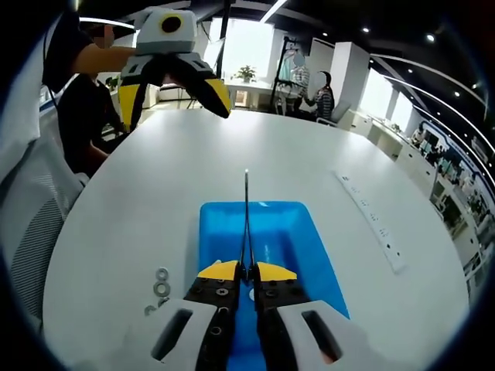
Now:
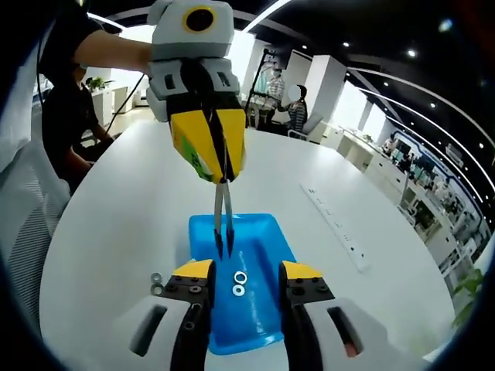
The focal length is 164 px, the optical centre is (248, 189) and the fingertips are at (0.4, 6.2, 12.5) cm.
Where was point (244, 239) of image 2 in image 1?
[269, 231]
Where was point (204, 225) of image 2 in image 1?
[218, 214]
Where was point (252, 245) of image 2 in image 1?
[279, 239]
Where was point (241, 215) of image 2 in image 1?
[268, 202]
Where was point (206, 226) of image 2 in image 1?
[220, 216]
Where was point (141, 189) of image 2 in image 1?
[158, 178]
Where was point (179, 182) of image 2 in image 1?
[203, 170]
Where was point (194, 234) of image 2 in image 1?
[206, 224]
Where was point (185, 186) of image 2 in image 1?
[209, 173]
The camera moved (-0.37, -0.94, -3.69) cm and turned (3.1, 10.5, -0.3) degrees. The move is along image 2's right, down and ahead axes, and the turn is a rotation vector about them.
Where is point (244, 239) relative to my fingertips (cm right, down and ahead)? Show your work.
Match in image 1: (269, 231)
Lens distortion: small
With the camera's turn undone = (269, 231) rotated by (-3.1, -10.5, 0.3) degrees = (239, 240)
Parallax in x = 239 - 244 = -5 px, too small to triangulate
Depth ~ 24.7 cm
Right of the camera ~ -0.7 cm
Down from the camera ~ 7.8 cm
From the fingertips = (right, down, depth) - fingertips = (-0.7, 7.8, 24.7) - (0.4, 6.2, 12.5) = (-1.1, 1.6, 12.2) cm
Would closing now pinch that exact spot? no
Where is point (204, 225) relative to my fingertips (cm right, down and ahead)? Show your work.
Match in image 1: (218, 214)
Lens distortion: too large to triangulate
Depth ~ 20.6 cm
Right of the camera ~ -5.8 cm
Down from the camera ~ 4.8 cm
From the fingertips = (right, down, depth) - fingertips = (-5.8, 4.8, 20.6) - (0.4, 6.2, 12.5) = (-6.2, -1.4, 8.1) cm
Would closing now pinch that exact spot? no
